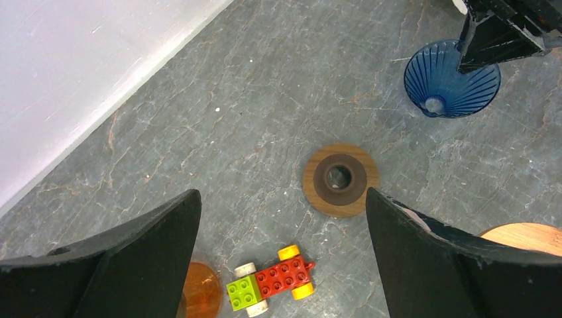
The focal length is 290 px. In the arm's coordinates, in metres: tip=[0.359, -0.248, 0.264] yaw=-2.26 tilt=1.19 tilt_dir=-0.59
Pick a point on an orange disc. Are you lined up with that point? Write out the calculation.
Orange disc: pixel (199, 294)
Going straight down, the gripper lands at: (330, 227)
Offset right in the picture ≈ -0.163 m
Offset up in the picture ≈ -0.082 m
Picture right, in the arm's axes = (cos(yaw), sin(yaw)) = (cos(-2.26), sin(-2.26)) = (-0.636, -0.772)
Picture up, in the arm's axes = (-sin(yaw), cos(yaw)) = (0.772, -0.636)
Move = offset right * picture right + offset up * picture up = -0.163 * (-0.636, -0.772) + (-0.082) * (0.772, -0.636) = (0.040, 0.178) m
New position = tip + move = (0.359, -0.248) + (0.040, 0.178) = (0.399, -0.070) m
Distance to move = sqrt(0.040^2 + 0.178^2) = 0.182 m
Lined up (within 0.02 m)? 0.182 >= 0.02, so no
